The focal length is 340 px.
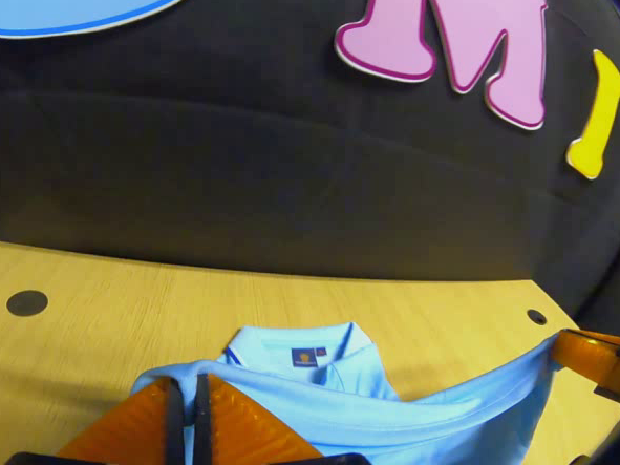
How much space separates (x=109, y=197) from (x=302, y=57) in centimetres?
27.2

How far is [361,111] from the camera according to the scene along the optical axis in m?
0.328

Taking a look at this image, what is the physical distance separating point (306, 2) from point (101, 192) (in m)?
0.319

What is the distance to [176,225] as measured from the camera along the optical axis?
38.0 centimetres

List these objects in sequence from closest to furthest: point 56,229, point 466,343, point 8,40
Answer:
1. point 8,40
2. point 56,229
3. point 466,343

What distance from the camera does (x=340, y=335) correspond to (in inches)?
15.97

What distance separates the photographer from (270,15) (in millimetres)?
243

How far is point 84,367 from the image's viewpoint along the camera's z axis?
0.248 meters

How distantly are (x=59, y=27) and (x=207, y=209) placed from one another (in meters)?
0.275

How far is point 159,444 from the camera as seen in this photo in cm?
7.5

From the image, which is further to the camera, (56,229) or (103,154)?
(56,229)

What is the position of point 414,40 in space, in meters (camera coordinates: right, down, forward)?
(0.131, -0.217, 0.288)

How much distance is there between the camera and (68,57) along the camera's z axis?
0.660 ft

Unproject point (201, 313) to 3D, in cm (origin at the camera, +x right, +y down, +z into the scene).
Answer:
(-12.7, 11.3, 38.3)

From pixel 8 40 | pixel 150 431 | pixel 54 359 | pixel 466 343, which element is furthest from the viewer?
pixel 466 343

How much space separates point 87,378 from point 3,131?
0.307 meters

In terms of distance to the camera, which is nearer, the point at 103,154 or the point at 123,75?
the point at 123,75

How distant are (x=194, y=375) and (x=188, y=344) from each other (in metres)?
0.223

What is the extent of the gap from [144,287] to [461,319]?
48.4 centimetres

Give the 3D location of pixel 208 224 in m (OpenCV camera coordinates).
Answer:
(-0.122, -0.012, 0.389)

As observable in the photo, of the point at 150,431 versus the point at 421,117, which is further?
the point at 421,117

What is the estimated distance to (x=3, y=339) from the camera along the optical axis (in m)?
0.226

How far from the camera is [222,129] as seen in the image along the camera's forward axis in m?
0.303
